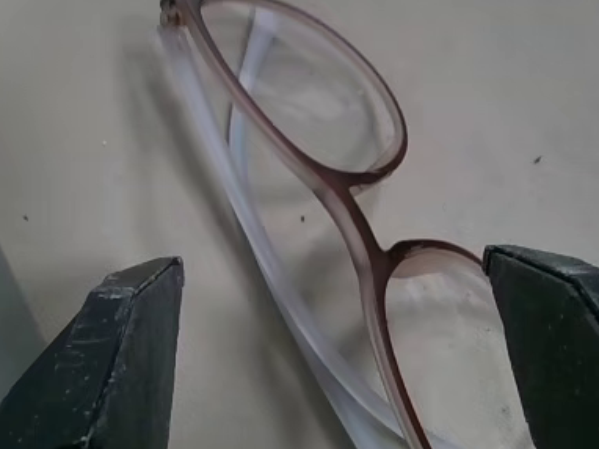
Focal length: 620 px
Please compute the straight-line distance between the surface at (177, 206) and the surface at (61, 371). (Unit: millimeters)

That's roughly 66 millimeters.

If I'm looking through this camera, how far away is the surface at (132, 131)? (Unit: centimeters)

13.5 centimeters, roughly.

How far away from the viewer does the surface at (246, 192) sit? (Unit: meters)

About 0.133 meters.

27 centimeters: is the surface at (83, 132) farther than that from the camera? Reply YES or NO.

NO

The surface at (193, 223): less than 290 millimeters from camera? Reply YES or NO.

YES

